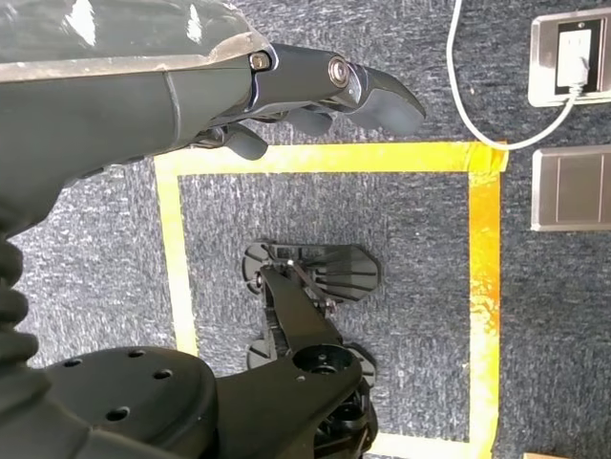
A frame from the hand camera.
**Find the distance between the spot at 474,350 and the camera. Measure in centimetres. No need to be exact. Number only.**
70

**Guess how far the spot at 587,275 is from the lens. Measure in centimetres. No need to be exact. Number only.**
62

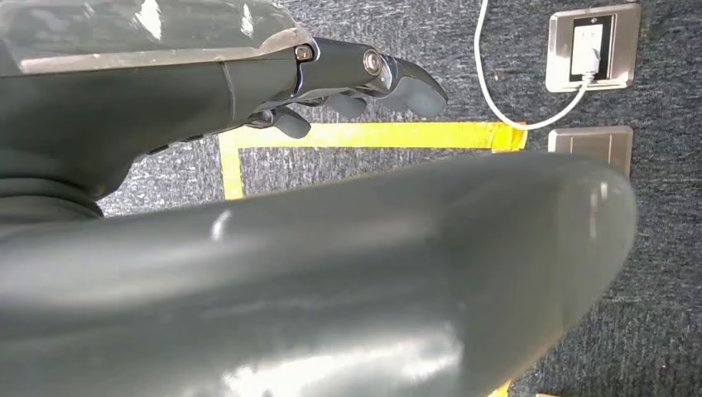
**Find the distance between the spot at 662,199 and the camera. Measure in centimetres. No need to be exact. Number only.**
59

**Guess how far the spot at 501,48 is from the lens. Measure in centimetres. No need to be exact. Number only.**
60

